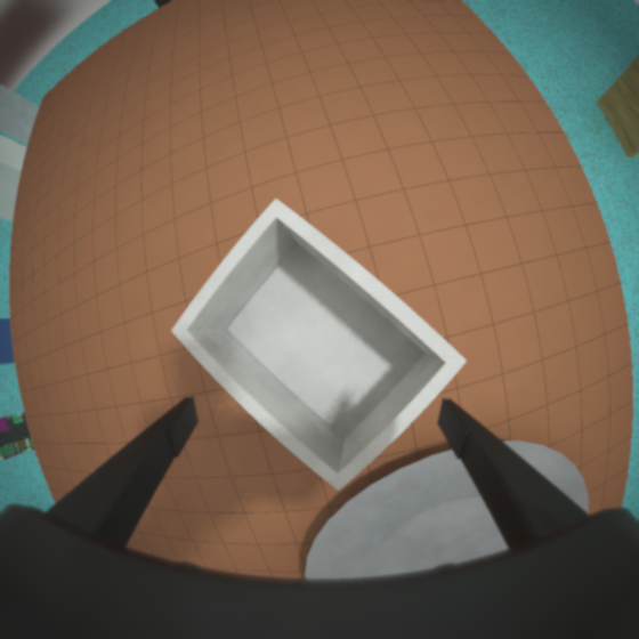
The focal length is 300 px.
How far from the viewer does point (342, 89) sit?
0.207 m

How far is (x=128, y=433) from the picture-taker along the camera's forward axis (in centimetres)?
23.2

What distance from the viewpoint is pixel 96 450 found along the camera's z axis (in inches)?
9.47

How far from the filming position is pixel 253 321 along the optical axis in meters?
0.211

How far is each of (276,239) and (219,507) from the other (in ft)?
0.734

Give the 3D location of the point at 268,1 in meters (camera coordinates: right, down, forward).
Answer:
(-0.064, -0.404, 0.224)

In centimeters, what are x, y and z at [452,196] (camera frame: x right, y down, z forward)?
(9.7, -9.0, 19.4)

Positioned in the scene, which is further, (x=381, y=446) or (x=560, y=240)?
(x=560, y=240)

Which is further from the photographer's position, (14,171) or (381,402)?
(14,171)

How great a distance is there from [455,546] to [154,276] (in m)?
0.342

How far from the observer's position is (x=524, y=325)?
18.4 cm

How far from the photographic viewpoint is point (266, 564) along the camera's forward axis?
0.210 meters

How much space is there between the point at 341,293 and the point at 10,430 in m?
1.621

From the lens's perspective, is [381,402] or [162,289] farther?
[162,289]

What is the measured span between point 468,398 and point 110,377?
309 millimetres

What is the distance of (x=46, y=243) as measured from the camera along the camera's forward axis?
261 millimetres

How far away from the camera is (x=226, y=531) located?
0.216 meters
